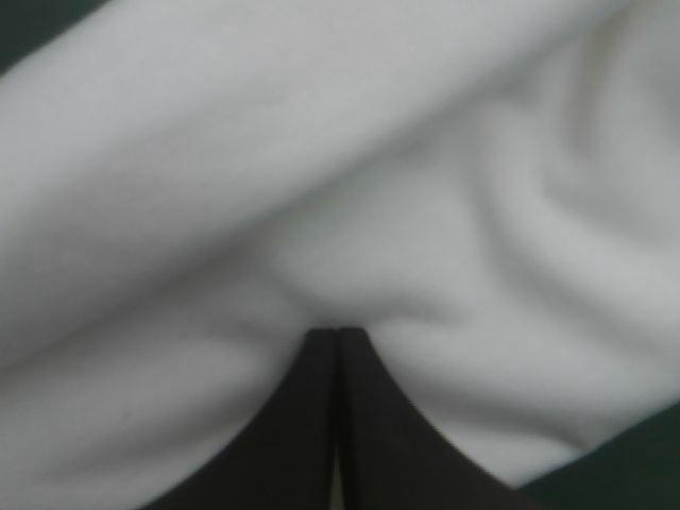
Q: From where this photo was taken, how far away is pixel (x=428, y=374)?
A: About 12.2 centimeters.
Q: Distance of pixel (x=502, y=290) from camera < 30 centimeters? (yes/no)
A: Yes.
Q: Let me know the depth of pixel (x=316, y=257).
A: About 11.6 centimeters.
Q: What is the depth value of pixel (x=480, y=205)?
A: About 11.9 centimeters.
